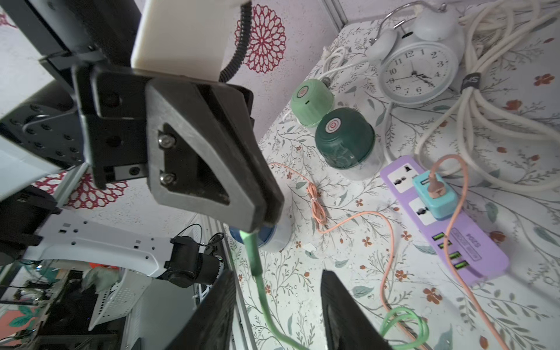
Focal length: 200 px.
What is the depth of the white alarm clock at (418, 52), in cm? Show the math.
Physical size ~ 11.9 cm
Endpoints: (401, 21), (441, 93)
Size in the image = sqrt((441 - 401)**2 + (93 - 21)**2) = 82 px
Depth = focal length * physical size / size in the image = 200 * 11.9 / 82 = 29.0 cm
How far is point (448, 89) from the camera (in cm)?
31.5
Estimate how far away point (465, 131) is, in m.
0.271
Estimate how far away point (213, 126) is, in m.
0.094
